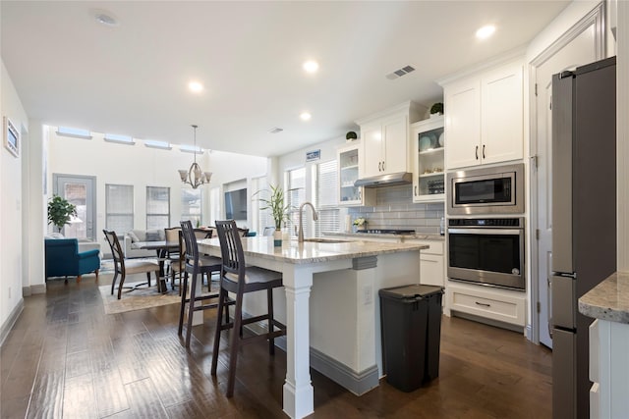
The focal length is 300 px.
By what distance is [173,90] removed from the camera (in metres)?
3.54

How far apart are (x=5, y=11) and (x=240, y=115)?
253cm

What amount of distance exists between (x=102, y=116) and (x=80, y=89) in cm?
96

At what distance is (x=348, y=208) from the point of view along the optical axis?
17.9 ft

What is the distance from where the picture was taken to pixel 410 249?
2193 millimetres

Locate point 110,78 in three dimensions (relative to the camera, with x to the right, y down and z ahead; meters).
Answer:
(-2.16, -1.40, 3.20)

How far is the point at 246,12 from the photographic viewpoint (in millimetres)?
2221

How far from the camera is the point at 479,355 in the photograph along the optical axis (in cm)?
237

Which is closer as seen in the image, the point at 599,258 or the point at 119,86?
the point at 599,258

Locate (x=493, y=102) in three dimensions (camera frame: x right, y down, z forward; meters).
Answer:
(1.74, -1.04, 2.93)

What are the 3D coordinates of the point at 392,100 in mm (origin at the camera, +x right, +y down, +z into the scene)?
(1019, -1423, 3936)

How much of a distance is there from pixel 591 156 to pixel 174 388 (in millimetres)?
2541

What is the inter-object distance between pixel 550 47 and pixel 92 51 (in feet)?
12.7

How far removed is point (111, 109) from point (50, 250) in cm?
279

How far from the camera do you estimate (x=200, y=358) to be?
2.35 m

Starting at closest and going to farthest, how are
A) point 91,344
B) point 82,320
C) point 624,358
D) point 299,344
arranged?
1. point 624,358
2. point 299,344
3. point 91,344
4. point 82,320

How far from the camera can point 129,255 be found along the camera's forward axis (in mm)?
7996

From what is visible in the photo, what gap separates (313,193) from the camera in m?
6.24

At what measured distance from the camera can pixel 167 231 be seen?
486cm

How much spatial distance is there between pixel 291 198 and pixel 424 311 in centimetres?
527

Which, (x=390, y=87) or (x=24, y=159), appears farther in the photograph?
(x=24, y=159)

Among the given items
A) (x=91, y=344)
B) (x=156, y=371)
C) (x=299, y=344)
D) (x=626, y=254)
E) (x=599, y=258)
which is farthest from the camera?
(x=91, y=344)

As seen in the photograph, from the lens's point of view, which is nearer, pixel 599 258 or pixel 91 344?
pixel 599 258
